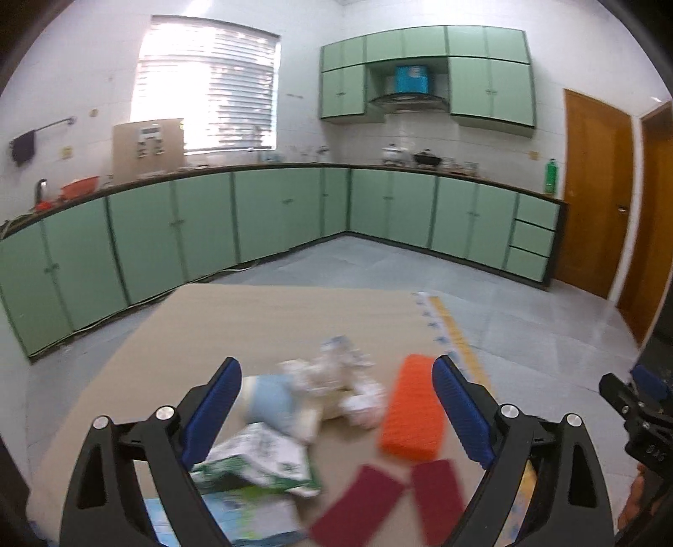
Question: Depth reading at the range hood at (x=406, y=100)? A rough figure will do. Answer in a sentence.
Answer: The z-distance from the camera to the range hood at (x=406, y=100) is 190 cm.

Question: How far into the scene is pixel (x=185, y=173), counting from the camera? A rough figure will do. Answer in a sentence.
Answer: Relative to the camera, pixel (x=185, y=173) sits at a depth of 125 cm.

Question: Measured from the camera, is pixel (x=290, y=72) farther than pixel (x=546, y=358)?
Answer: Yes.

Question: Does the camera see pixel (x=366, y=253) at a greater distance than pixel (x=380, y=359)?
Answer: Yes.

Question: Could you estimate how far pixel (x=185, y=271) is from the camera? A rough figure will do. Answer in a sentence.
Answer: Seen from the camera, pixel (x=185, y=271) lies at a depth of 146 cm.

